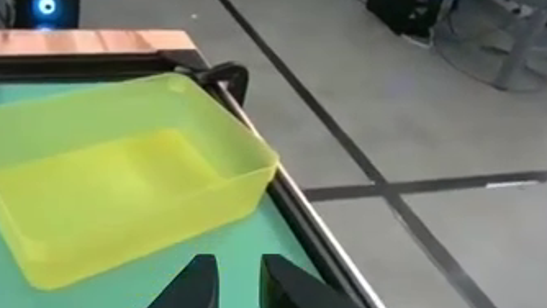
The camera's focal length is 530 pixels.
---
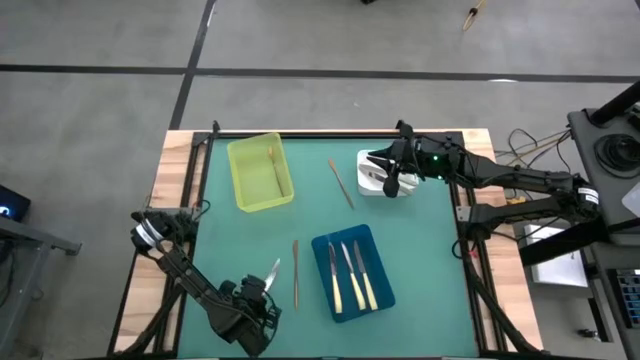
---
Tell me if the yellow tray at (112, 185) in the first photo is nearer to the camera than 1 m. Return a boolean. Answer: True
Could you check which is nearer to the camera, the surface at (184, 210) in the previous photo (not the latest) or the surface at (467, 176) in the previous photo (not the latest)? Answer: The surface at (184, 210) in the previous photo (not the latest).
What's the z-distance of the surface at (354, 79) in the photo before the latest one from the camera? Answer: ~2.91 m.
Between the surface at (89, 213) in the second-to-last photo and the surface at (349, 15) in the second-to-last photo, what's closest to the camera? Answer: The surface at (89, 213) in the second-to-last photo.
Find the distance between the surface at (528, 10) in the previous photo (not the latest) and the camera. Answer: ~3.61 m.
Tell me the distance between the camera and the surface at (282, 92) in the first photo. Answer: ~2.62 m.
